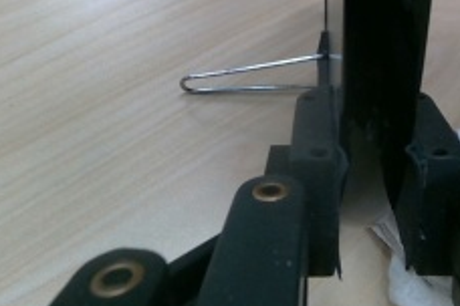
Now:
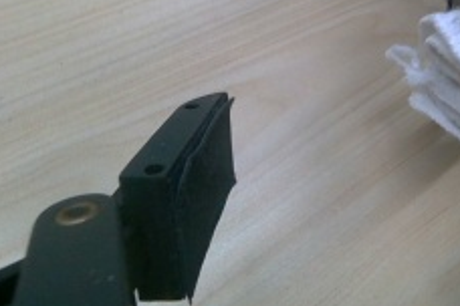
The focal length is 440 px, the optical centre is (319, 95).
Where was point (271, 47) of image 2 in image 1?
[118, 209]
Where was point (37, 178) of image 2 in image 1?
out of view
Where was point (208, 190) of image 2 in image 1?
on the gripper
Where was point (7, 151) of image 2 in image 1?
out of view
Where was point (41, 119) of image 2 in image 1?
out of view
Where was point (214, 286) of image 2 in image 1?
out of view
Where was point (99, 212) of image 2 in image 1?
on the gripper
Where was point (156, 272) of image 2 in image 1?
on the gripper
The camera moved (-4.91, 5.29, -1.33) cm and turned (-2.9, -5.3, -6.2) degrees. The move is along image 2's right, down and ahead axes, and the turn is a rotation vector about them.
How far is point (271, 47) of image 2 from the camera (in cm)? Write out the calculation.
In image 1: (118, 209)
Lens distortion: small
With the camera's turn undone = (118, 209) rotated by (2.9, 5.3, 6.2) degrees = (158, 163)
Parallax in y = 163 - 47 = 116 px
Pixels from centre = 163 - 95 = 68 px
Depth = (focal length × move down - pixels from centre × move ahead) / parallax = (440 × 5.29 - 68 × (-1.33)) / 116 = (2327.6 - (-90.44)) / 116 = 2418.04 / 116 = 20.8 cm
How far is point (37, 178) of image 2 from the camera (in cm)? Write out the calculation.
In image 1: out of view, so can't triangulate
Estimated depth ≈ 15.9 cm
